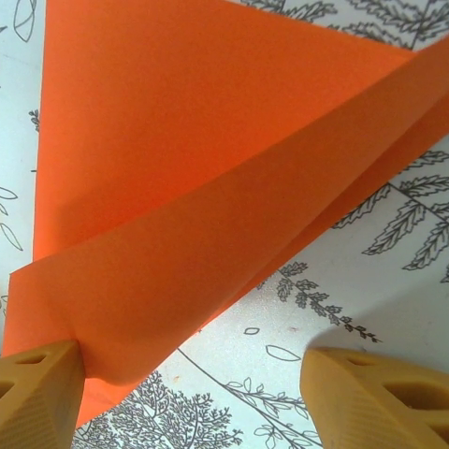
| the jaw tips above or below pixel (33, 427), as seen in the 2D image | Above. |
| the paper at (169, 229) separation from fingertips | 3.6 cm. |
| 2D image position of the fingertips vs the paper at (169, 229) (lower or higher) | Lower. |
